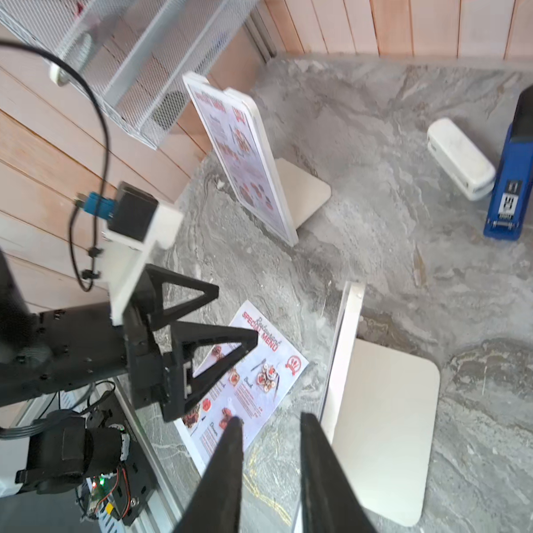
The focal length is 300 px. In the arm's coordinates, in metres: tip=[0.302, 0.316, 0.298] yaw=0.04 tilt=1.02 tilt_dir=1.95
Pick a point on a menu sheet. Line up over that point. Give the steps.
Menu sheet: at (248, 393)
Going straight down, the gripper lands at: (405, 428)
Gap right in the picture ≈ -0.202 m
Gap up in the picture ≈ 0.040 m
Picture right, in the arm's axes = (cos(yaw), sin(yaw)) = (cos(0.04), sin(0.04)) = (0.999, 0.040)
Picture up, in the arm's axes = (-sin(yaw), cos(yaw)) = (-0.040, 0.999)
Move = gap right · picture right + gap up · picture up = -0.202 · (0.999, 0.040) + 0.040 · (-0.040, 0.999) = (-0.203, 0.032) m
Goal = tip + move = (0.302, 0.316) + (-0.203, 0.032) = (0.099, 0.348) m
Length of the move = √((-0.203)² + 0.032²) = 0.206 m
Lined up already (within 0.02 m)? 0.206 ≥ 0.02, so no
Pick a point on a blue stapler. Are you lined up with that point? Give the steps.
Blue stapler: at (527, 132)
Going straight down, the gripper lands at: (405, 428)
Gap right in the picture ≈ 0.174 m
Gap up in the picture ≈ 0.258 m
Picture right, in the arm's axes = (cos(yaw), sin(yaw)) = (cos(0.04), sin(0.04)) = (0.999, 0.040)
Picture up, in the arm's axes = (-sin(yaw), cos(yaw)) = (-0.040, 0.999)
Move = gap right · picture right + gap up · picture up = 0.174 · (0.999, 0.040) + 0.258 · (-0.040, 0.999) = (0.164, 0.265) m
Goal = tip + move = (0.302, 0.316) + (0.164, 0.265) = (0.466, 0.581) m
Length of the move = √(0.164² + 0.265²) = 0.312 m
Lined up (within 0.02 m)? 0.312 ≥ 0.02, so no
